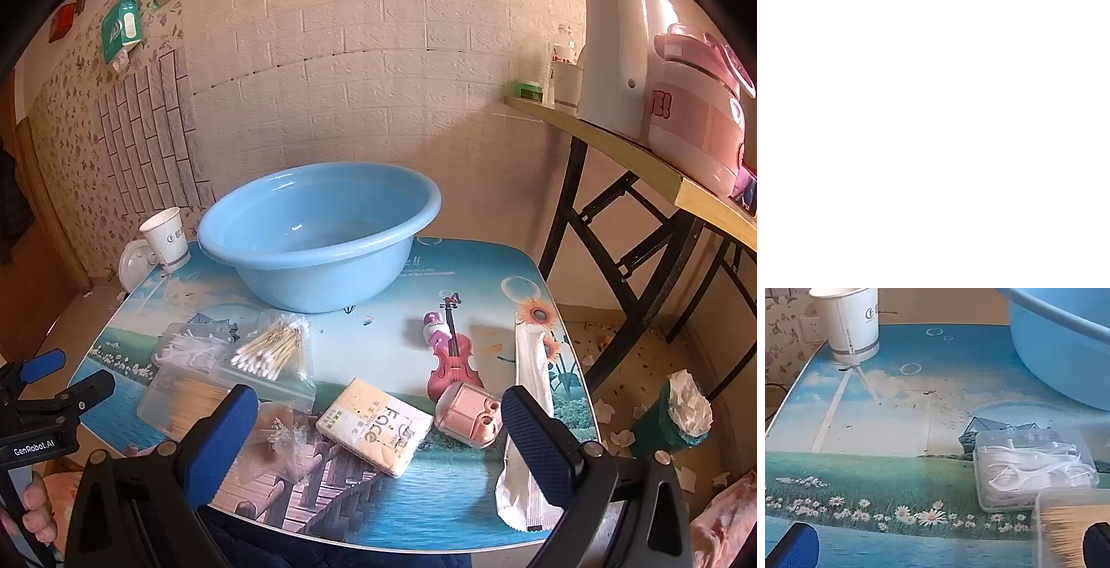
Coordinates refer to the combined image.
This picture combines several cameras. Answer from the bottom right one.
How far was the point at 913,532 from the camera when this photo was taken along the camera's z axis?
0.189 metres

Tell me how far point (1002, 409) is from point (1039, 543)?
12.5cm

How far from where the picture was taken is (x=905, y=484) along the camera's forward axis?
0.215 meters

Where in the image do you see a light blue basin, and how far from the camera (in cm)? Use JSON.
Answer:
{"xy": [1105, 333], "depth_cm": 17.4}

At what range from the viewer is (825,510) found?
0.202m

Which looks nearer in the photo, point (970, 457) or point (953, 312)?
point (970, 457)

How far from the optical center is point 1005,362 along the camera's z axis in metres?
0.319

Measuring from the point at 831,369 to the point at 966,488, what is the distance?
0.203 metres

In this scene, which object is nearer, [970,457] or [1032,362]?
[970,457]

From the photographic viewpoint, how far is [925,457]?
0.762ft

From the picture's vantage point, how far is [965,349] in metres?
0.338

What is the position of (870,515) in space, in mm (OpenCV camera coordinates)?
(-44, 58, 198)

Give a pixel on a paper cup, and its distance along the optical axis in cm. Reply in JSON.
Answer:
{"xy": [851, 317], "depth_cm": 28.5}

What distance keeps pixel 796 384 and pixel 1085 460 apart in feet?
0.935

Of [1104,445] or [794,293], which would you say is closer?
[1104,445]

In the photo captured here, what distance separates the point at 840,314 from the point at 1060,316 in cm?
20.0

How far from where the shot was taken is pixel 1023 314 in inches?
9.63

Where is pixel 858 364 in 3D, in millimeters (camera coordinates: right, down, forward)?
(-85, -68, 326)

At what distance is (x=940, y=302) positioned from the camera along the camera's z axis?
77.9cm
